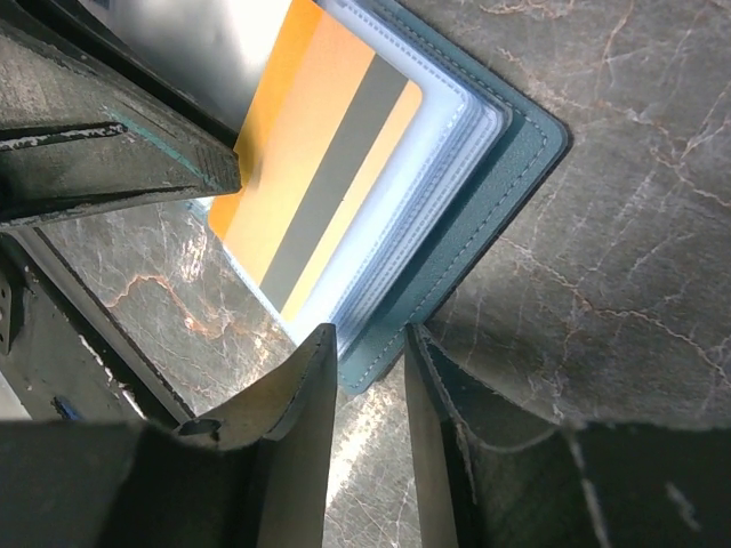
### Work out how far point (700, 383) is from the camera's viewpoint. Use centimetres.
10.9

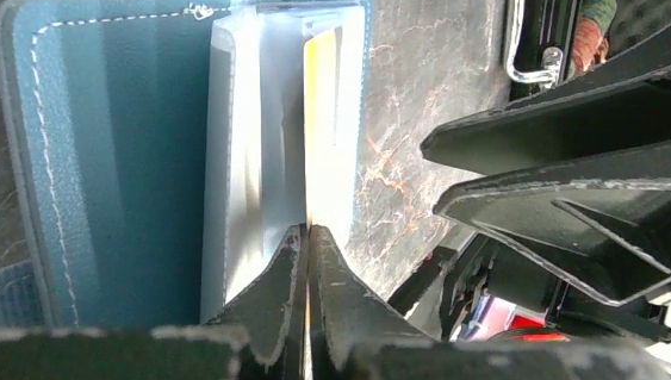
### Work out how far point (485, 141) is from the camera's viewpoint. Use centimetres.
18.2

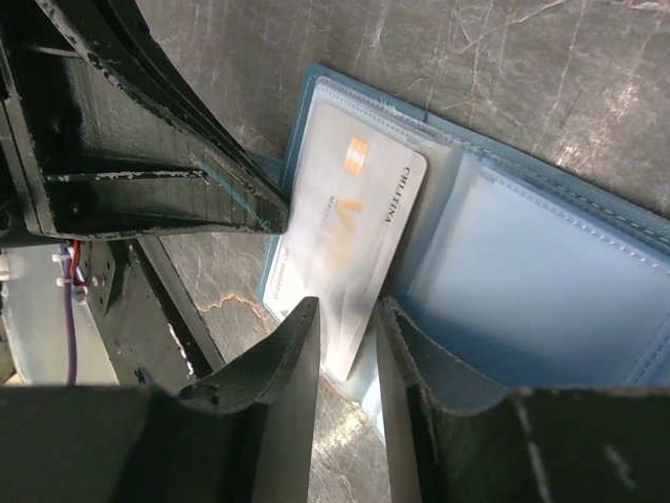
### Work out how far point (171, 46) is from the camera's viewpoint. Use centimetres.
24.9

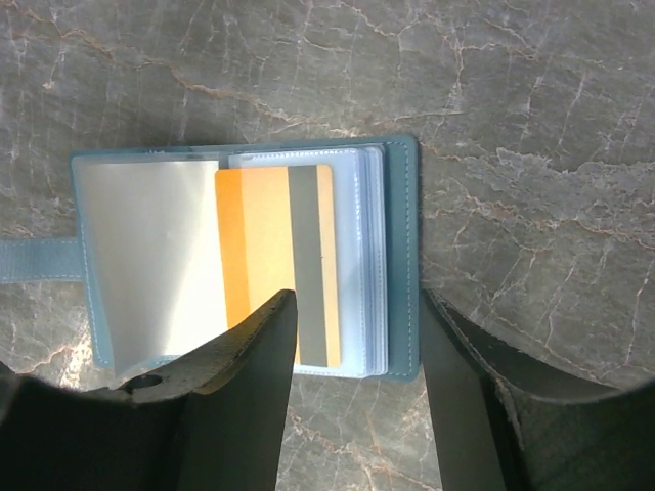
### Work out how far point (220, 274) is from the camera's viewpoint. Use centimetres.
20.0

